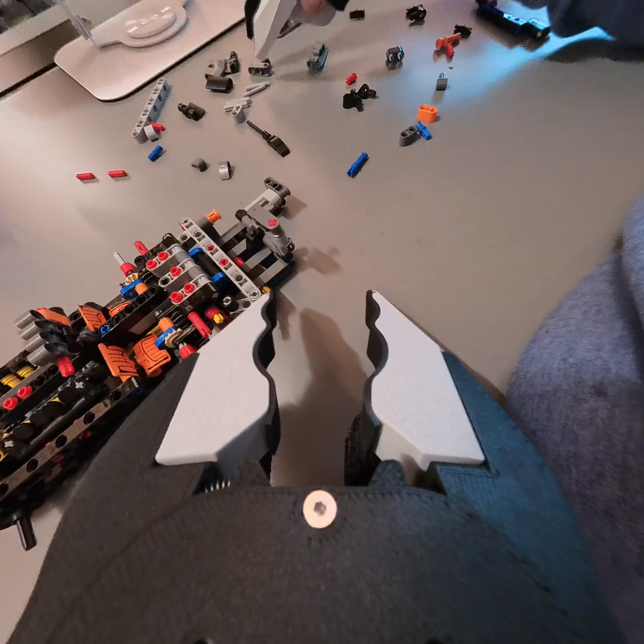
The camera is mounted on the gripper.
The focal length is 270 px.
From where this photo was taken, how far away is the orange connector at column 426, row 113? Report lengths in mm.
The orange connector at column 426, row 113 sits about 216 millimetres away.
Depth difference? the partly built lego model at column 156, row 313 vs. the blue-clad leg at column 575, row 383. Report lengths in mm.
Close to 33 millimetres.
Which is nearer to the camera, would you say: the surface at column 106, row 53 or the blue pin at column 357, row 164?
The blue pin at column 357, row 164 is the nearer one.
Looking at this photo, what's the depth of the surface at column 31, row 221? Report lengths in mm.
Around 237 millimetres.
